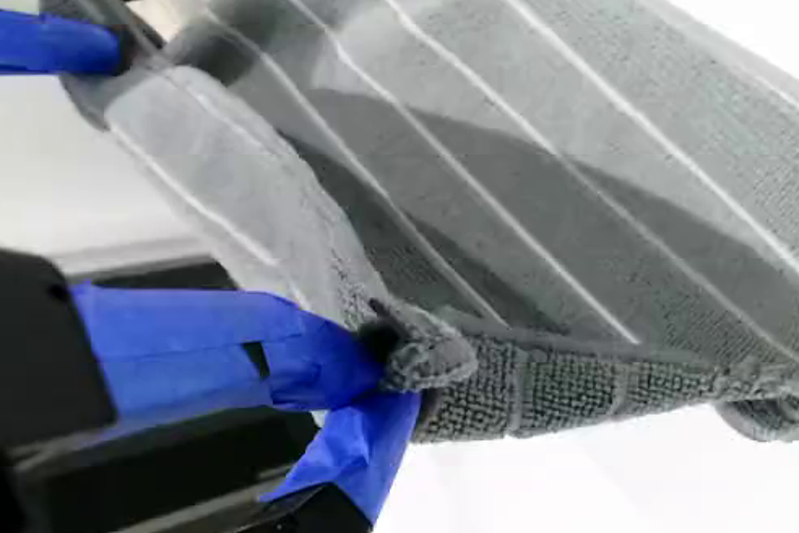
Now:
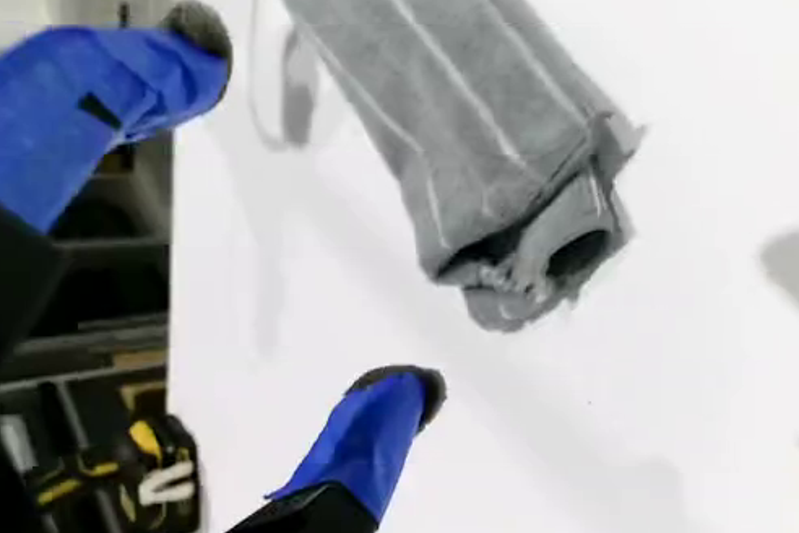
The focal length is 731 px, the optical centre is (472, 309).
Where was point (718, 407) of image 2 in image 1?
out of view
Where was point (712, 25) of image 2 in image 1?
out of view
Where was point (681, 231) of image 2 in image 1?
out of view
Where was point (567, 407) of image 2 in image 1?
out of view
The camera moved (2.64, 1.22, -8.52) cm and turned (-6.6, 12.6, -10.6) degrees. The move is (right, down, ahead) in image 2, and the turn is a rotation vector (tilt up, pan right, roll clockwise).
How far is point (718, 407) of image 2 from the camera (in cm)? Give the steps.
Same point in image 1: out of view, so can't triangulate
Depth ≈ 23.0 cm
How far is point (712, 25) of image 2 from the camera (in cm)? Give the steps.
Same point in image 1: out of view, so can't triangulate
Depth ≈ 21.3 cm
